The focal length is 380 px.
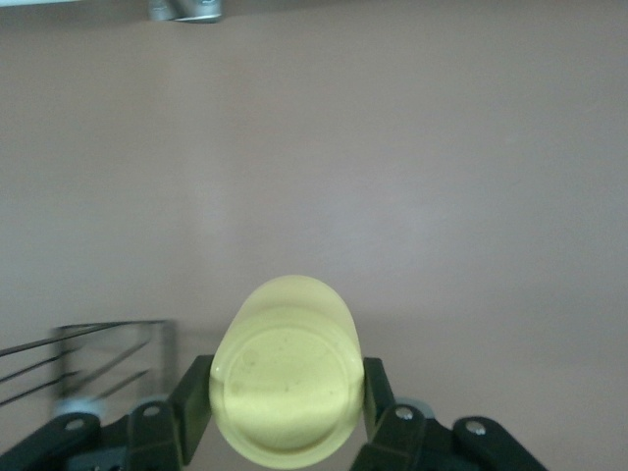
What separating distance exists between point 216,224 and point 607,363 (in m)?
0.45

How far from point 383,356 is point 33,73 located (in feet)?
1.76

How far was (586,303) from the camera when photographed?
403 millimetres

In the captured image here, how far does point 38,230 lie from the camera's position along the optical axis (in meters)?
0.45

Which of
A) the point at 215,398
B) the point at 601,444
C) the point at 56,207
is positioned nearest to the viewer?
the point at 215,398

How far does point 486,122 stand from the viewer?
42.6cm

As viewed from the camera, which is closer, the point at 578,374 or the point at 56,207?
the point at 578,374

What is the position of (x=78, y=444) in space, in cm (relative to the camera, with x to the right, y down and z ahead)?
(-6.3, 5.5, 9.9)

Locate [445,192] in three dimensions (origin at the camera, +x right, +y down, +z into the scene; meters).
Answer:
(0.144, -0.049, 0.422)

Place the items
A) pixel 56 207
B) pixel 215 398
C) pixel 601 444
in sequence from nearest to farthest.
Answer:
1. pixel 215 398
2. pixel 601 444
3. pixel 56 207

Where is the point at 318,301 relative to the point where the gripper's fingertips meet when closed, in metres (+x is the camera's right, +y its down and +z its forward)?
(0.012, -0.031, 0.003)

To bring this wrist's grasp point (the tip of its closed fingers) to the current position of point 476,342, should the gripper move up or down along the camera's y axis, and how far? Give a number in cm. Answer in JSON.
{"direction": "down", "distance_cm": 5.4}

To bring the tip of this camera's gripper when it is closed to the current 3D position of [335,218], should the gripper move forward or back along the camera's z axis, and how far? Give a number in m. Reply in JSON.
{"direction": "forward", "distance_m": 0.263}

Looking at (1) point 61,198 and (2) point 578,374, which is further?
(1) point 61,198

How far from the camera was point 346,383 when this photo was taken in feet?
0.43

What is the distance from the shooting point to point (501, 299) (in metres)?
0.41

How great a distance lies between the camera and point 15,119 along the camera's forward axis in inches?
18.04

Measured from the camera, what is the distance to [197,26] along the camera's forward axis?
0.46 metres

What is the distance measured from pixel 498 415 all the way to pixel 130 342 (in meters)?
0.41

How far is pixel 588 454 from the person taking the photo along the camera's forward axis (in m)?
0.39

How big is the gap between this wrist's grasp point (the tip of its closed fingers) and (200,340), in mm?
291

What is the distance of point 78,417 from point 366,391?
9.1 centimetres

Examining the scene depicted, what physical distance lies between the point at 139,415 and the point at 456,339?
364mm

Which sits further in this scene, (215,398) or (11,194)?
(11,194)

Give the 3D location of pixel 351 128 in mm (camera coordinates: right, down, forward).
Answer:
(40, -125, 434)

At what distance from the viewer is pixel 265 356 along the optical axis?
0.13m

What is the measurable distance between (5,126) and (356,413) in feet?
1.79
